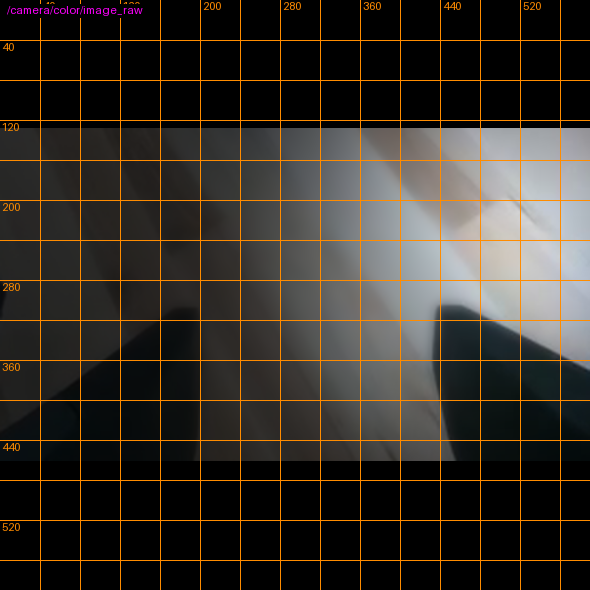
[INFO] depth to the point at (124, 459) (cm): 6.7
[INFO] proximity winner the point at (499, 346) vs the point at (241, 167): point at (499, 346)
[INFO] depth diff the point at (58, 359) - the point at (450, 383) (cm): 30.8
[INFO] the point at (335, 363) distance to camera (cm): 35.9
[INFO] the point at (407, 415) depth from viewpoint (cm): 34.2
